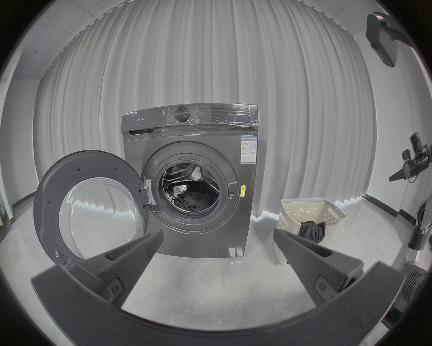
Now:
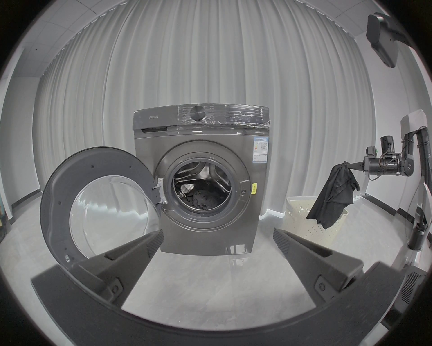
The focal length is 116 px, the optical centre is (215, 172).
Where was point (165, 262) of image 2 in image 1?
[157, 263]
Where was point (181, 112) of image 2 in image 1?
[166, 113]
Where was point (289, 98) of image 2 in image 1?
[285, 97]
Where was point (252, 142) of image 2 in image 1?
[240, 142]
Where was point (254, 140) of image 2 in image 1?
[242, 140]
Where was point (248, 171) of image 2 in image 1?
[235, 172]
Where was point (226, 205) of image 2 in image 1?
[215, 207]
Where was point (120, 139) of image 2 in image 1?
[115, 140]
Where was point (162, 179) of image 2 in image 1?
[150, 180]
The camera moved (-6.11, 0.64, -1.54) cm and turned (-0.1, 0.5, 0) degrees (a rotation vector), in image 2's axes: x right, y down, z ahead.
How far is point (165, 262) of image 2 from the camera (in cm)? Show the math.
In image 1: (157, 263)
Lens distortion: too large to triangulate
Estimated depth ≈ 58.4 cm
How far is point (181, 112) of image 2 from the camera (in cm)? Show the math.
In image 1: (166, 113)
Lens distortion: too large to triangulate
Estimated depth ≈ 42.7 cm
